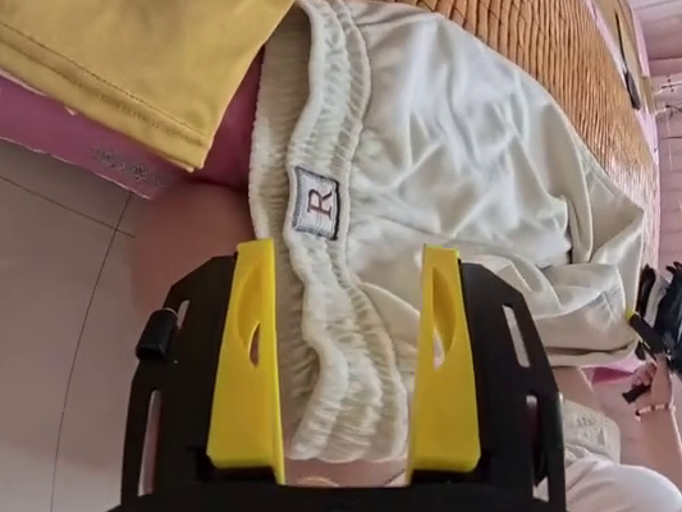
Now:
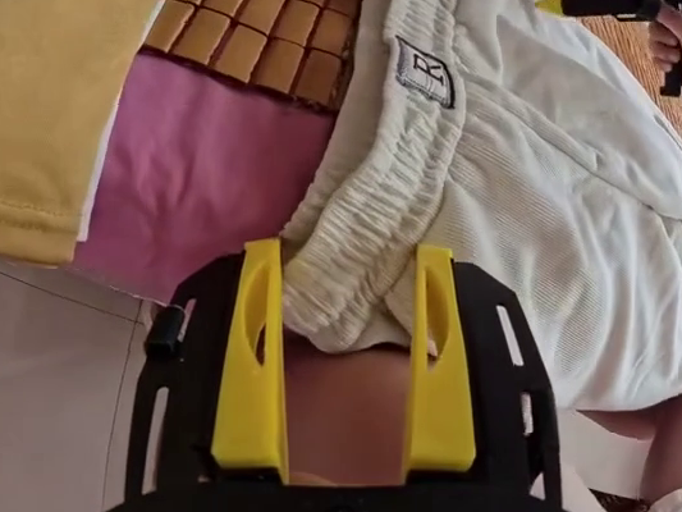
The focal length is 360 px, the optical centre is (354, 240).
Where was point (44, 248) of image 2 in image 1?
[193, 156]
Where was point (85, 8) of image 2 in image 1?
[249, 9]
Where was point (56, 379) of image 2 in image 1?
[31, 276]
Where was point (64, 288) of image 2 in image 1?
[49, 190]
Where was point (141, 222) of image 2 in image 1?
[229, 147]
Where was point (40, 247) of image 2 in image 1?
[191, 155]
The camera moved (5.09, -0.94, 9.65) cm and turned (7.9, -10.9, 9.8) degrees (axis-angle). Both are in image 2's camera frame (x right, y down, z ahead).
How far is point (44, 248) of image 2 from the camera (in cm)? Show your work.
Same point in image 1: (193, 156)
Lens distortion: too large to triangulate
Estimated depth ≈ 9.4 cm
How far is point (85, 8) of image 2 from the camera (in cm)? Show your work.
Same point in image 1: (249, 9)
Lens distortion: too large to triangulate
Estimated depth ≈ 8.4 cm
